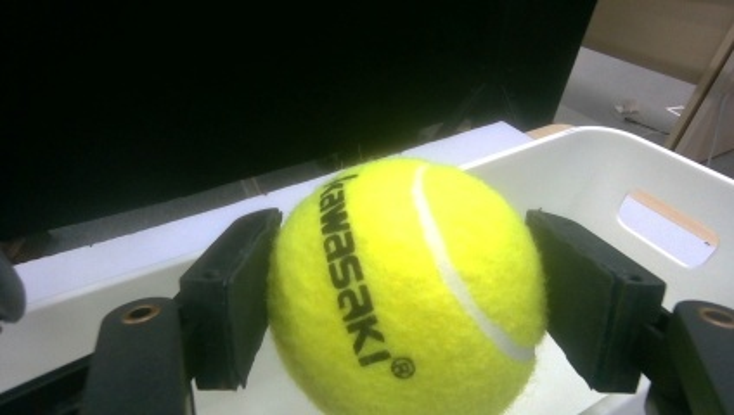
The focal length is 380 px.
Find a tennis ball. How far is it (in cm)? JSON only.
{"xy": [405, 294], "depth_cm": 6.0}
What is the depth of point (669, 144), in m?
1.408
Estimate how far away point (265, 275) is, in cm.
7.6
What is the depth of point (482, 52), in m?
1.144
